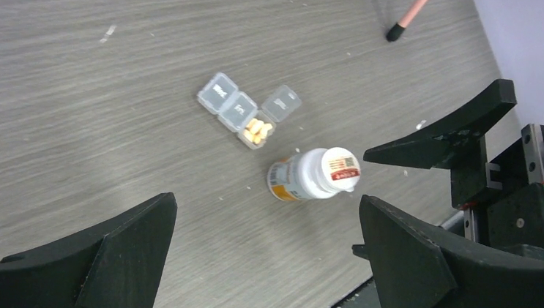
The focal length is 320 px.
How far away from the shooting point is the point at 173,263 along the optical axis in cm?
30.9

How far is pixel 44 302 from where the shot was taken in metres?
0.062

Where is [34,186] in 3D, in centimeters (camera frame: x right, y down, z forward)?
(-20.6, 2.8, 27.1)

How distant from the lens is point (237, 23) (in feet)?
1.270

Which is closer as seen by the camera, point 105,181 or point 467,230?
point 467,230

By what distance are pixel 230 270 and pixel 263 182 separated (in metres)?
0.102

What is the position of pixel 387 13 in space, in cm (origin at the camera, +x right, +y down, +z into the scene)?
(18.7, -22.7, 51.3)

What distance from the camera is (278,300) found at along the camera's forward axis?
1.148ft

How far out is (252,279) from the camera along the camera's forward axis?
0.341 metres

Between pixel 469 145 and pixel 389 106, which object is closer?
pixel 469 145

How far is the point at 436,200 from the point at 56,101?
514 millimetres

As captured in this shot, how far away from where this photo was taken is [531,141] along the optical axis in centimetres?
19.5

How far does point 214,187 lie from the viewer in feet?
1.116

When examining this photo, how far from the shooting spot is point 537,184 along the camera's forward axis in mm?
177

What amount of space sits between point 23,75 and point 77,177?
0.102 meters

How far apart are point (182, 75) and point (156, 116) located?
55 millimetres

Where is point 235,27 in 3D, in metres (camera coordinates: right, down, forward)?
(-0.044, -0.153, 0.385)

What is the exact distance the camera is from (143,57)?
13.02 inches

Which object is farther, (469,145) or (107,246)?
(469,145)

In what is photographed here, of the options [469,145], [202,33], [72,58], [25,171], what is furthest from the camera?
[202,33]

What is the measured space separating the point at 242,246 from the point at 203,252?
4.3cm

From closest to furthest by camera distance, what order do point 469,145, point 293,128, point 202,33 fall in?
point 469,145 < point 202,33 < point 293,128

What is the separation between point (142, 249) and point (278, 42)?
1.156ft
